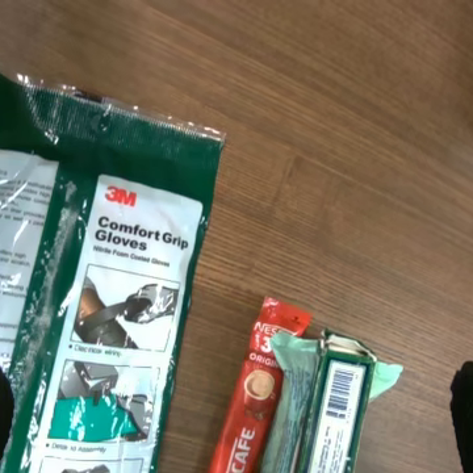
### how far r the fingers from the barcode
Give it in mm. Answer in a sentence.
From the end effector fingertips to the barcode it is 122 mm.

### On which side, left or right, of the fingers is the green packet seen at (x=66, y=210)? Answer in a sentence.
For alignment with the green packet seen at (x=66, y=210), the direction of travel is left.

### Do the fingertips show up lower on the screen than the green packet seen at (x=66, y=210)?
Yes.

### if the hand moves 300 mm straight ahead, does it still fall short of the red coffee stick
no

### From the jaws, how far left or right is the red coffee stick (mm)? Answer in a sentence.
The left-right offset of the red coffee stick with respect to the end effector is 28 mm to the right.

